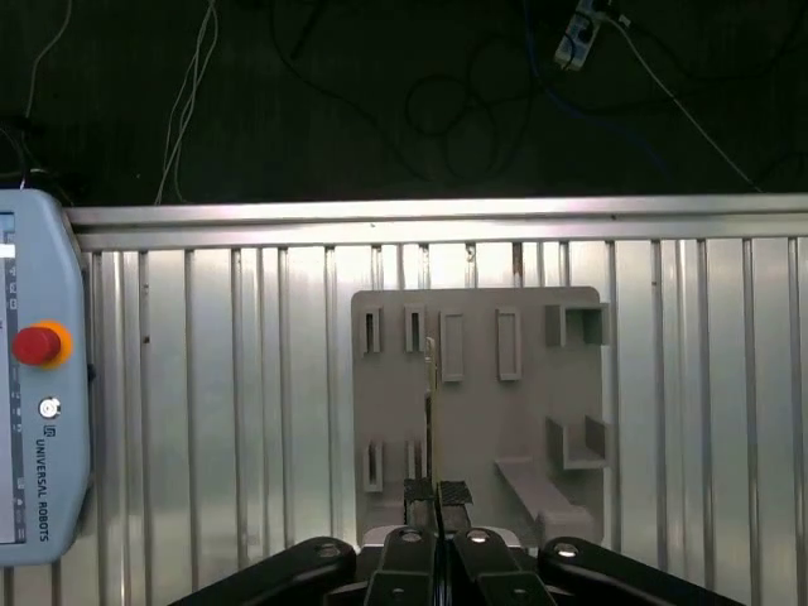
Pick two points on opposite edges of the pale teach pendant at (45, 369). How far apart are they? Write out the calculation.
Physical size ≈ 29.1 cm
Edges: (45, 193), (45, 563)
Size in the image = 563 - 193 = 370 px
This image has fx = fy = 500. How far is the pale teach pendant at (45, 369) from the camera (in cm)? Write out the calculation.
Distance = focal length × physical size / size in the image = 500 × 29.1 / 370 = 39.3 cm
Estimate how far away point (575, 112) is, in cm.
125.0
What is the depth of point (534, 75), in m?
1.25
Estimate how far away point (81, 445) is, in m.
0.39
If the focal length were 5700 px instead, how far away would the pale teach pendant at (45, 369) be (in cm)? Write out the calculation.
Distance = focal length × physical size / size in the image = 5700 × 29.1 / 370 = 448.3 cm
